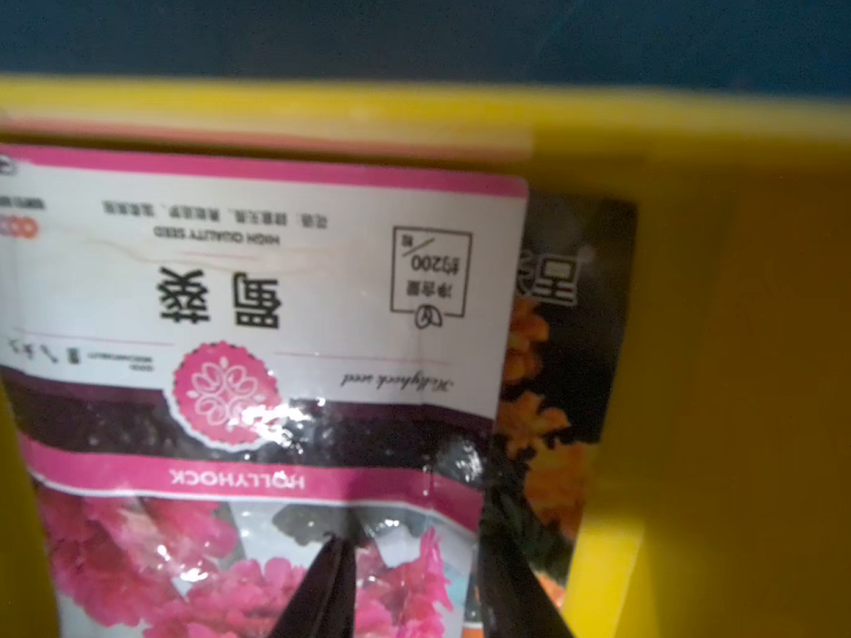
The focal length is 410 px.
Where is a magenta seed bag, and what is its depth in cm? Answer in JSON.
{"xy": [243, 325], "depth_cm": 7.8}
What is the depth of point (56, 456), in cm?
8.8
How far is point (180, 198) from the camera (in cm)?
7.1
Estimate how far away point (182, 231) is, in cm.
7.3
